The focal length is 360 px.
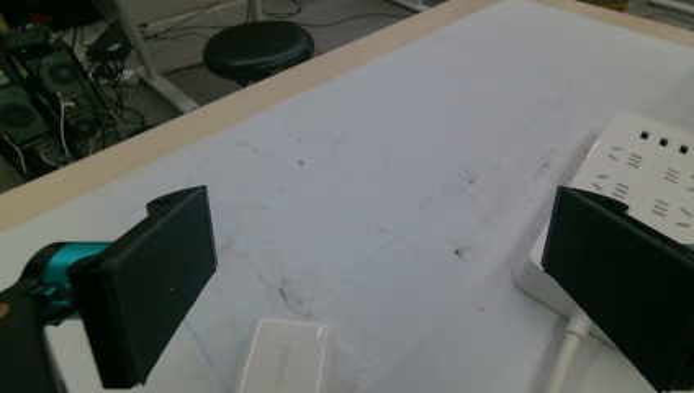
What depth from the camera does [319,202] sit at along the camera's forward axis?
29.1 centimetres

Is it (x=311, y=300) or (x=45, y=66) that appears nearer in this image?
(x=311, y=300)

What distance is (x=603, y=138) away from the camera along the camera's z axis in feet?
0.98

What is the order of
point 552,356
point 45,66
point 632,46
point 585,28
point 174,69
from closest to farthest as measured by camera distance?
point 552,356, point 632,46, point 585,28, point 45,66, point 174,69

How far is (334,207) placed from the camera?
28.8cm

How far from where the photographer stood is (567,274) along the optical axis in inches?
3.56

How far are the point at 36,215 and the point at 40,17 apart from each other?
92.08 inches

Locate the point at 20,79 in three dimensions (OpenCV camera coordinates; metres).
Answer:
(-0.993, -0.356, 1.072)

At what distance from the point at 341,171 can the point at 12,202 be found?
27.7 cm

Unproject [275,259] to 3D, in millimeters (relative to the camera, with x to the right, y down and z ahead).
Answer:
(-51, 45, 255)

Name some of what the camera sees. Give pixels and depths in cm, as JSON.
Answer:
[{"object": "adapter", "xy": [287, 357], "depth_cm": 18.4}]

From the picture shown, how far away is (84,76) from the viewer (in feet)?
4.16

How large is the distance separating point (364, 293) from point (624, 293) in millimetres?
176

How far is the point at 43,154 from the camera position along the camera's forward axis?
1.10m

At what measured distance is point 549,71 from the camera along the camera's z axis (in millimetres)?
429

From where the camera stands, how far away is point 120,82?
156.1 cm

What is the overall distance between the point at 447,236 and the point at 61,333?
26.5 centimetres

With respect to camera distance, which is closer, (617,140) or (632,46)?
(617,140)
